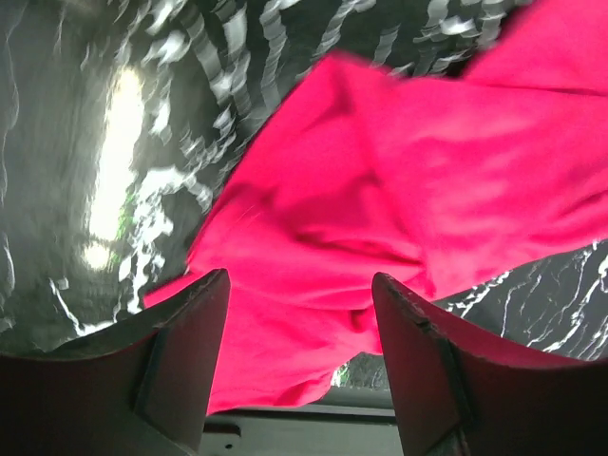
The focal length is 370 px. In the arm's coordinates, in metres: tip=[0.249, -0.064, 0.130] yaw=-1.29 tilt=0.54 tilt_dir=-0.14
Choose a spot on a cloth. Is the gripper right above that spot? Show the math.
Cloth: pixel (440, 184)
Where the gripper would land: (264, 202)
Gap right in the image ~ 0.120 m
Gap up in the image ~ 0.009 m
Image right, in the arm's axes = (cos(yaw), sin(yaw)) = (cos(-1.29), sin(-1.29)) = (0.277, -0.961)
Image up, in the arm's axes = (-sin(yaw), cos(yaw)) = (0.961, 0.277)
Move = gap right * image right + gap up * image up = 0.120 * (0.277, -0.961) + 0.009 * (0.961, 0.277) = (0.042, -0.113) m
Target = tip + move = (0.249, -0.064) + (0.042, -0.113) = (0.291, -0.177) m
Length of the move = sqrt(0.042**2 + (-0.113)**2) = 0.121 m
Lined up (within 0.02 m)? 0.121 >= 0.02, so no
